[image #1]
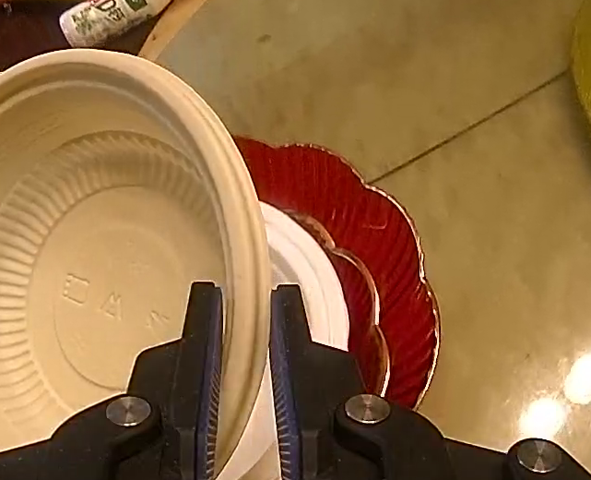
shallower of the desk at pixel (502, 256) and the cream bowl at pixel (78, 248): The cream bowl.
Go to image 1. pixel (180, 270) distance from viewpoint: 0.178 m.
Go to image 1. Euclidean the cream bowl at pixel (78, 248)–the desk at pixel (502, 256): 0.206 m.
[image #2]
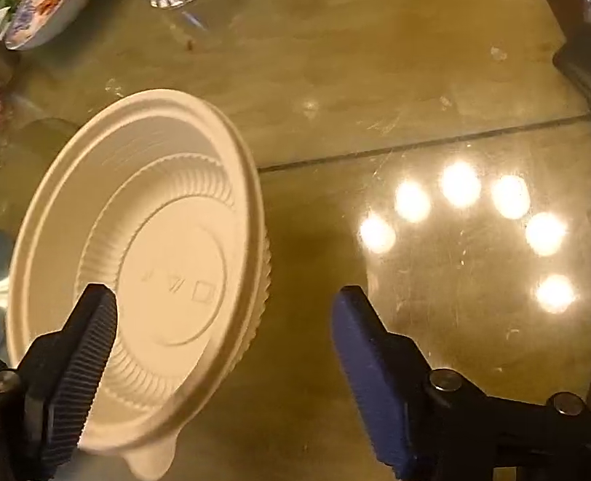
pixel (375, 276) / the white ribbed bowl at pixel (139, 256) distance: 0.116 m.
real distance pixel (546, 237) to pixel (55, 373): 0.170 m.
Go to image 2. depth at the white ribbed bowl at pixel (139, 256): 0.218 m.
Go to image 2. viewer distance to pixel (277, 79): 0.248 m.
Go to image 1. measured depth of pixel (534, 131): 0.321 m.
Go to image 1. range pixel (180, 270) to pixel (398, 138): 0.213 m.
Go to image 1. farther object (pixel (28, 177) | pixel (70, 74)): Pixel (28, 177).
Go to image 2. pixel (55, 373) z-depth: 0.078 m.
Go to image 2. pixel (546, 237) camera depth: 0.159 m.
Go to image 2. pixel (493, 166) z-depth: 0.176 m.
